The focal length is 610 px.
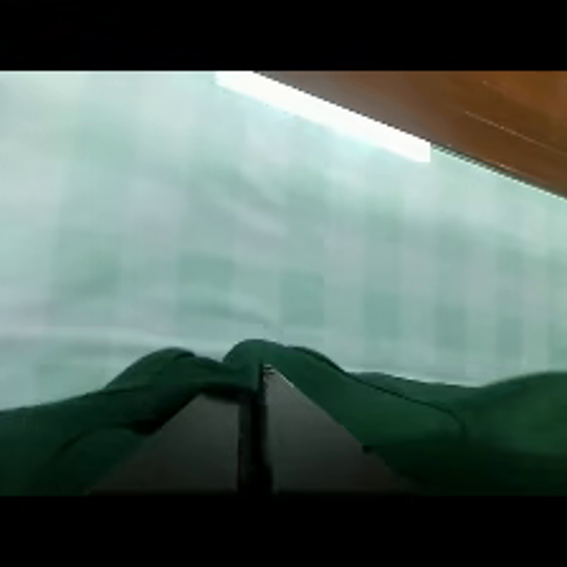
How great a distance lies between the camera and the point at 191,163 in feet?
1.314

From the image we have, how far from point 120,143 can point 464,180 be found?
0.319 m

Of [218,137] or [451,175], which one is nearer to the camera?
[218,137]

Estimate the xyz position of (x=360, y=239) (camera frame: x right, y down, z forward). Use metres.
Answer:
(0.075, -0.042, 0.470)

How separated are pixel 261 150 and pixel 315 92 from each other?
0.232 feet

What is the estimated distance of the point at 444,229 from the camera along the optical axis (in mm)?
523

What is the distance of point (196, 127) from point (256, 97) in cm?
5.9

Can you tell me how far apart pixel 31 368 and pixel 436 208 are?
35.3cm

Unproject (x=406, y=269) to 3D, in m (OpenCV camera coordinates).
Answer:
(0.115, -0.019, 0.491)

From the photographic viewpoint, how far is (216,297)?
39.5cm

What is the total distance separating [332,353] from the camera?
17.31 inches

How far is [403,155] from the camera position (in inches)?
20.02

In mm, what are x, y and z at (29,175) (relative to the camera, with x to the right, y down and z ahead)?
(-133, -67, 344)

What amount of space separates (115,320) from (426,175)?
0.991ft

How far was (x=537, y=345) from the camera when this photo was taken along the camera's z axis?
570mm

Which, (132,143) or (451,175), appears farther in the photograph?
(451,175)

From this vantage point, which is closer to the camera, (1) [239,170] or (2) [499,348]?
(1) [239,170]

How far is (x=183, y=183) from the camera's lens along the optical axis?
39.5 cm

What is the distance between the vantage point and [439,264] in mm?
513

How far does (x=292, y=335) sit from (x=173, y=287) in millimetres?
93

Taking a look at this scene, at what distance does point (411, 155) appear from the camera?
513mm
